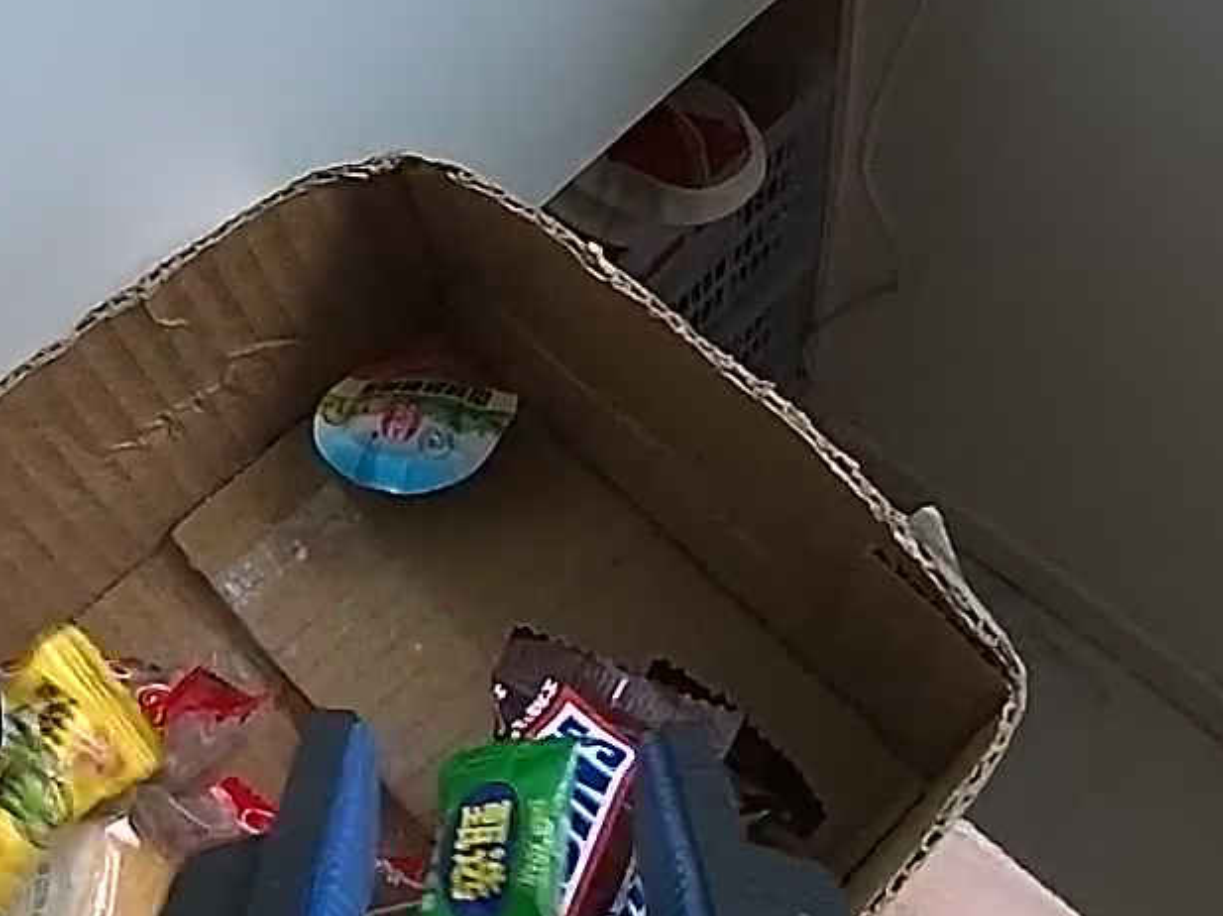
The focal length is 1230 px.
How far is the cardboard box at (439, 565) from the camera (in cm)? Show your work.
True span: about 11.1 cm
Edge pixels: (384, 763), (537, 215)
Span in the image = sqrt((537 - 384)^2 + (763 - 215)^2) = 569 px
Distance from the camera = focal length * true span / span in the image = 1230 * 11.1 / 569 = 24.0 cm
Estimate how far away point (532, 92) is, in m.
0.432
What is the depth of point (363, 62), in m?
0.360
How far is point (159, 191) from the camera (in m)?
0.328
